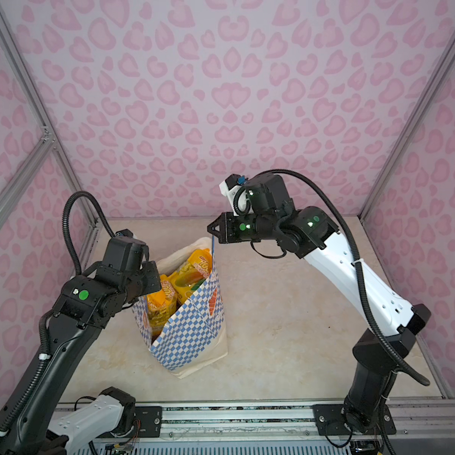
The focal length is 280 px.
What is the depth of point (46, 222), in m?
0.95
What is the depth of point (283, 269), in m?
1.07
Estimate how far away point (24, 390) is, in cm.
38.4
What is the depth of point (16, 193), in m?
0.75
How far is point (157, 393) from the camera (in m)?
0.80
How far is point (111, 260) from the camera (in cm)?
48.4
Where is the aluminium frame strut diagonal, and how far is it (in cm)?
(8, 189), 75.0 cm
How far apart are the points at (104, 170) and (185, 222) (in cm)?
37.8
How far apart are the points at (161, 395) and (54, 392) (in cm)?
47.6
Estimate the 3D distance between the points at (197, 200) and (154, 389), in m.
0.71
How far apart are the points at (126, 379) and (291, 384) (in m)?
0.48
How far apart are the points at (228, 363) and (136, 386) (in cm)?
27.2
